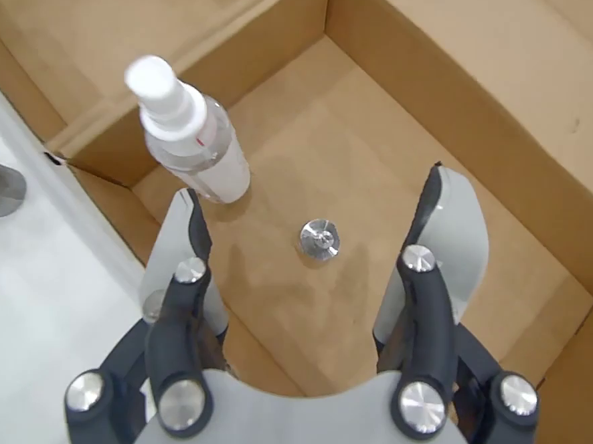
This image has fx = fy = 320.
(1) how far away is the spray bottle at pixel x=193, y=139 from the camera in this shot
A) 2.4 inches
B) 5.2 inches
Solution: B
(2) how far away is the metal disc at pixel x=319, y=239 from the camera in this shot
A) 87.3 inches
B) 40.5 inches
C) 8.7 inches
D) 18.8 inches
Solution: C
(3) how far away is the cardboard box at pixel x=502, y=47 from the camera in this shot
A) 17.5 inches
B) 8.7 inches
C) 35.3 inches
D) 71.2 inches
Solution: B
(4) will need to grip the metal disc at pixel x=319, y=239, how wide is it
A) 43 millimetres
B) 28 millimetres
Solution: B
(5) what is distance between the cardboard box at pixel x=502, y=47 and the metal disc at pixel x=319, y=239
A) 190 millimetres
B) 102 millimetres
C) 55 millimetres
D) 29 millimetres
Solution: A
